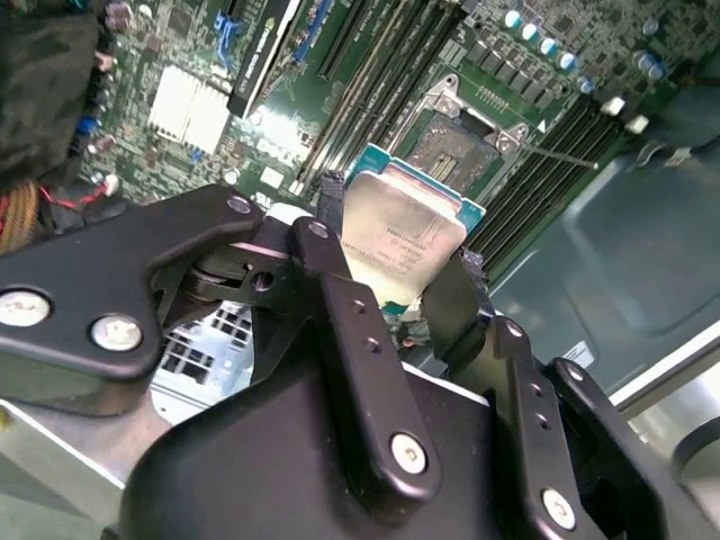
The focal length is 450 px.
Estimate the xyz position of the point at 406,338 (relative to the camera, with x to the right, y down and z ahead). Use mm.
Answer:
(40, 58, 367)

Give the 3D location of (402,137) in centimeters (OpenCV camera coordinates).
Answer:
(2.8, -8.4, 28.8)

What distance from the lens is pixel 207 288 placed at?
0.100m

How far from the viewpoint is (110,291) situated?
0.066 m

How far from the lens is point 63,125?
25.5 cm

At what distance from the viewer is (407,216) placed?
143mm

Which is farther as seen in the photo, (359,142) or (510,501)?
(359,142)

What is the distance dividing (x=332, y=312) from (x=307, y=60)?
0.229 m

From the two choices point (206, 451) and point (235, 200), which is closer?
point (206, 451)

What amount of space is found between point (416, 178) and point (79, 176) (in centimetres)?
28.1

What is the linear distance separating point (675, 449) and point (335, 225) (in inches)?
14.29

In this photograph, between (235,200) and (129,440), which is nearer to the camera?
(129,440)

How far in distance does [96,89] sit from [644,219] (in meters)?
0.340

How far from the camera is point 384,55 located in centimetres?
26.1

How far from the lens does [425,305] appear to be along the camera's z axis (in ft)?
0.510

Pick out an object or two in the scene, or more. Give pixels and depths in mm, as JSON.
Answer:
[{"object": "cpu", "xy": [404, 232], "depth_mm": 146}]

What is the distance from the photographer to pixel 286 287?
10.8 cm

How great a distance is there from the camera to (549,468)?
0.240 feet
